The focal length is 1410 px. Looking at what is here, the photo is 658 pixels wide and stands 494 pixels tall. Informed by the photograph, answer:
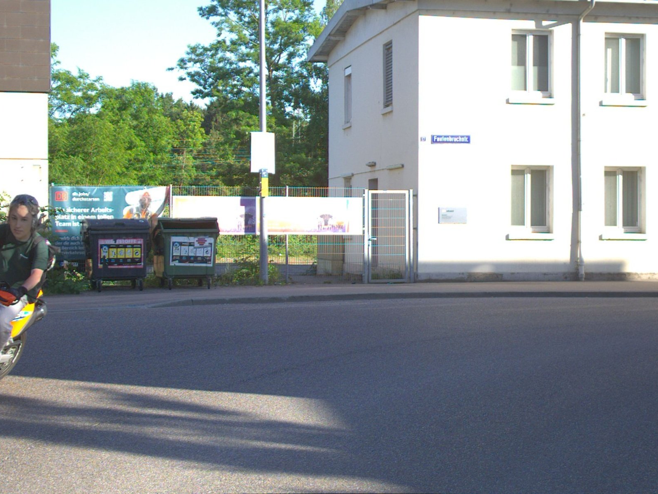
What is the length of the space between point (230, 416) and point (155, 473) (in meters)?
2.45

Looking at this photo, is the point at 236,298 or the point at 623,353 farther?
the point at 236,298

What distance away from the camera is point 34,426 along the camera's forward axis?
403 inches

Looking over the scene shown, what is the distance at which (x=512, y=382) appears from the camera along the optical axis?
45.5 feet

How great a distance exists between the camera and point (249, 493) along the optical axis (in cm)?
798

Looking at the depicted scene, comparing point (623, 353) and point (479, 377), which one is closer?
point (479, 377)

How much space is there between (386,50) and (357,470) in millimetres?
27455

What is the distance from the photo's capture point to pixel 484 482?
864cm

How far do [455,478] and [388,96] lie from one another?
2721 cm

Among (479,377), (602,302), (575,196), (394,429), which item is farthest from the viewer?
(575,196)

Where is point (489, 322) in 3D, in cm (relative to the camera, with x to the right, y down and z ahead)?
(243, 114, 2142)

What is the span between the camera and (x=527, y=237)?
31.6 m

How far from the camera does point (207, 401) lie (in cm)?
1183

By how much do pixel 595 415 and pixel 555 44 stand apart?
21.1 meters

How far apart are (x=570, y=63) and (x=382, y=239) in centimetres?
584

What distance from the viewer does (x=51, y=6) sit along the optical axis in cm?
2853

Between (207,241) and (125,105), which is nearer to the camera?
(207,241)

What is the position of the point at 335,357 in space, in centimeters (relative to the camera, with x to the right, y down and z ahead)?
(8, 122, 1578)

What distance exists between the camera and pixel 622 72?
32.3 metres

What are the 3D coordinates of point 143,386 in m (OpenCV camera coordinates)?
(-1.65, 1.23, 12.56)

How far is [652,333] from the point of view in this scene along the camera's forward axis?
2010 centimetres

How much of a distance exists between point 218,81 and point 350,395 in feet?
183

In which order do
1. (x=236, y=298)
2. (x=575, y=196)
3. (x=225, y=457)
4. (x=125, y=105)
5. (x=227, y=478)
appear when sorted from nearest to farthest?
(x=227, y=478)
(x=225, y=457)
(x=236, y=298)
(x=575, y=196)
(x=125, y=105)
